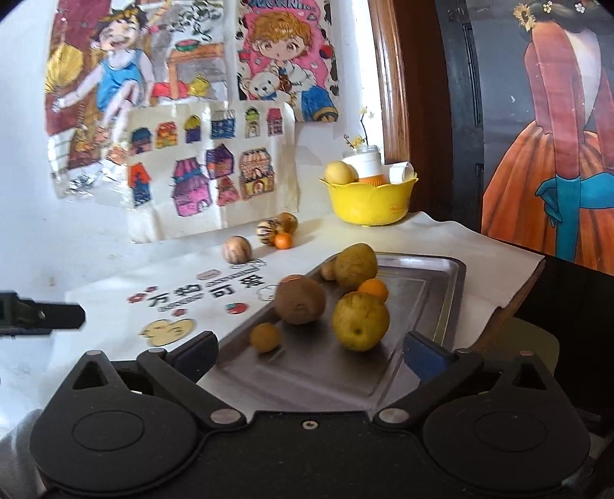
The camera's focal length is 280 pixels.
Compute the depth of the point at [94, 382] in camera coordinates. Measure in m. Roughly 0.062 m
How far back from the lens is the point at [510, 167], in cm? Roughly 59.4 cm
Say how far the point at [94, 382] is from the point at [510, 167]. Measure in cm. Roughly 85.1 cm
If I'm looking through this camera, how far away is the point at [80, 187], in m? Roughly 0.386 m
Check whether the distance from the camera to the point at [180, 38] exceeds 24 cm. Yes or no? Yes
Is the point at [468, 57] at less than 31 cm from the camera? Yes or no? No
